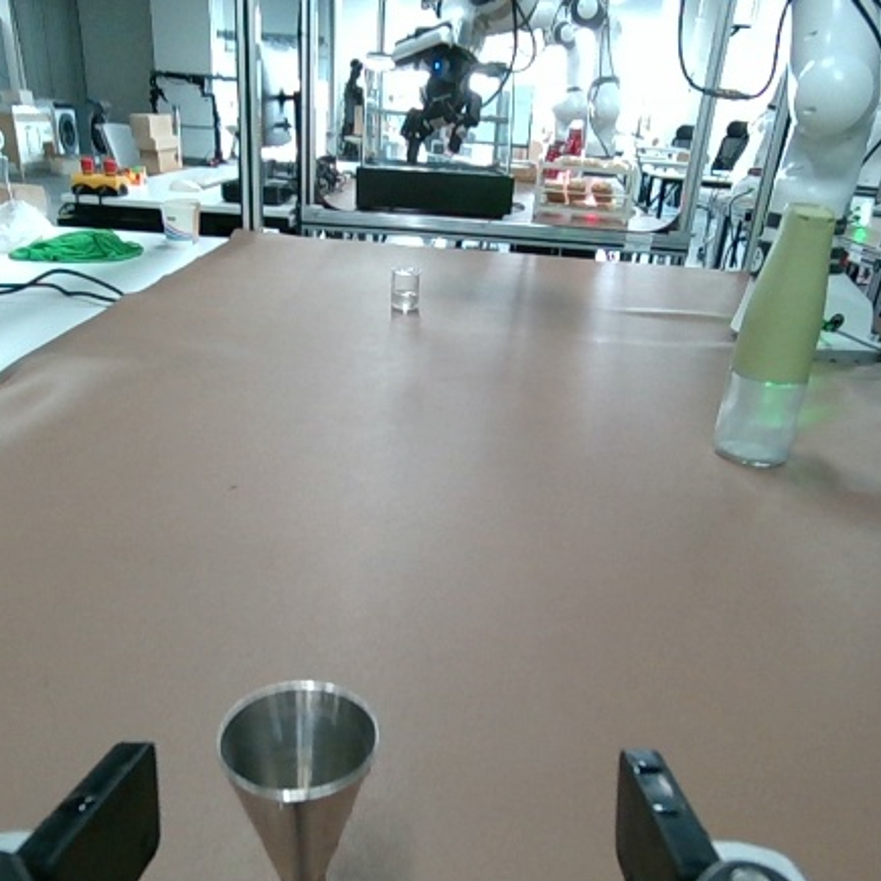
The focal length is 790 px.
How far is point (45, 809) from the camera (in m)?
0.343
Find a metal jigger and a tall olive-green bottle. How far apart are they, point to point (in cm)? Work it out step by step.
Metal jigger: at (298, 740), depth ~ 24.9 cm
Tall olive-green bottle: at (784, 308), depth ~ 70.1 cm
Difference in the image plane ~ 43.2 cm
Depth difference = 70.1 - 24.9 = 45.2 cm
Straight-line distance = sqrt(difference in the image plane**2 + depth difference**2) = sqrt(43.2**2 + 45.2**2) = 62.5 cm
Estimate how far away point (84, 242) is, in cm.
148.5
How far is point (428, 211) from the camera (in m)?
2.402
